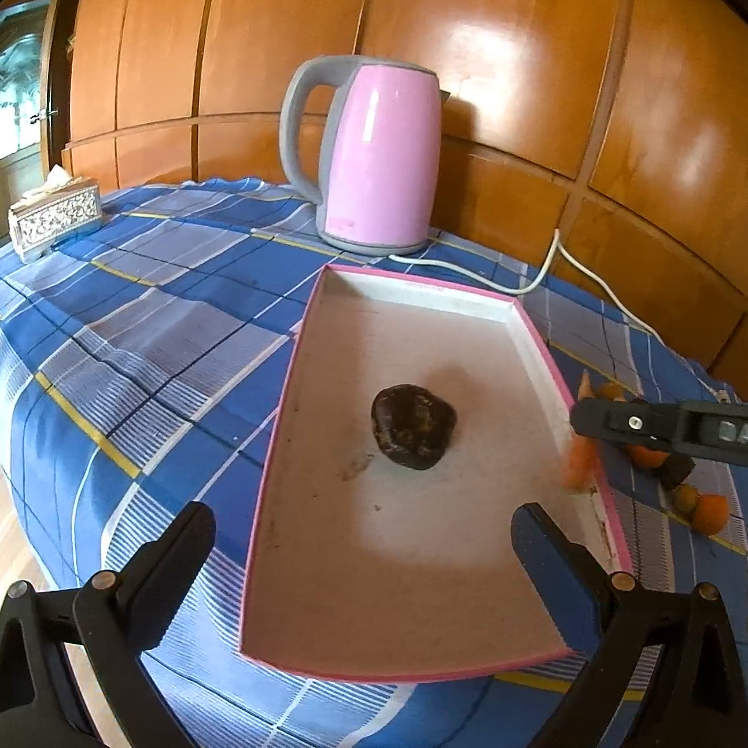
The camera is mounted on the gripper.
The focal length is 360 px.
Q1. Is more or less of the blue checked cloth near (125, 360) found on the photo's left half than on its right half?
A1. more

Q2. After applying np.flipud to the image, which would appear higher, the dark brown lumpy fruit near (411, 423) or the pink electric kettle?
A2. the dark brown lumpy fruit

Q3. Once the picture is rotated 180 degrees, which would have the larger top-origin y pixel value, the dark brown lumpy fruit near (411, 423) or the pink electric kettle?
A3. the pink electric kettle

Q4. If pixel size alone were used to judge real size, would that method overestimate or underestimate the dark brown lumpy fruit near (411, 423) relative to the pink electric kettle?
A4. overestimate

